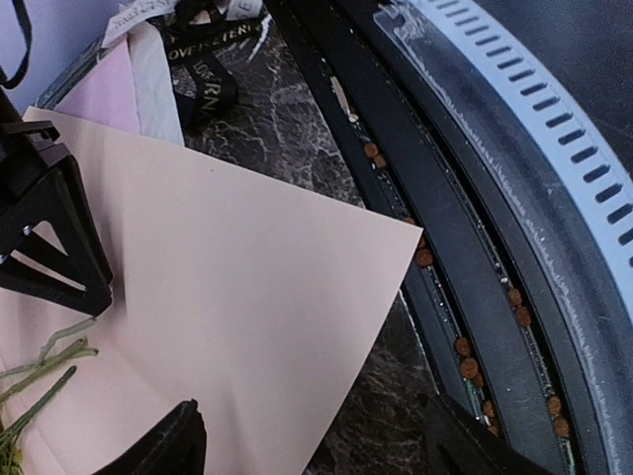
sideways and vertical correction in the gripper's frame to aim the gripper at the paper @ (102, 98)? left by 21.0 cm, up by 10.3 cm
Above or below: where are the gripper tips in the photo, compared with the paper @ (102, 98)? below
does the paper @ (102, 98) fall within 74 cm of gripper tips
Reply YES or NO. YES
